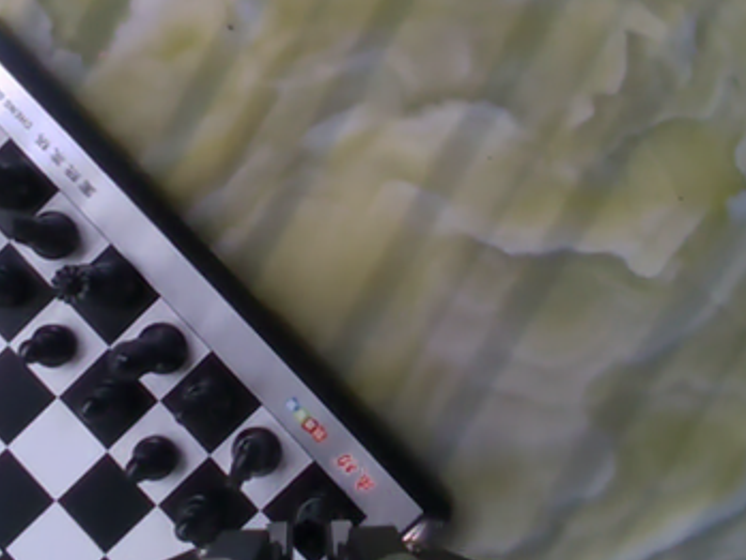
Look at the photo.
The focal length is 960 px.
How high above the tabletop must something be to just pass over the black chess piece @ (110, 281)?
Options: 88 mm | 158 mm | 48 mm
48 mm

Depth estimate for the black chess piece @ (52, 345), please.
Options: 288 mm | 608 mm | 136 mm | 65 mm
288 mm

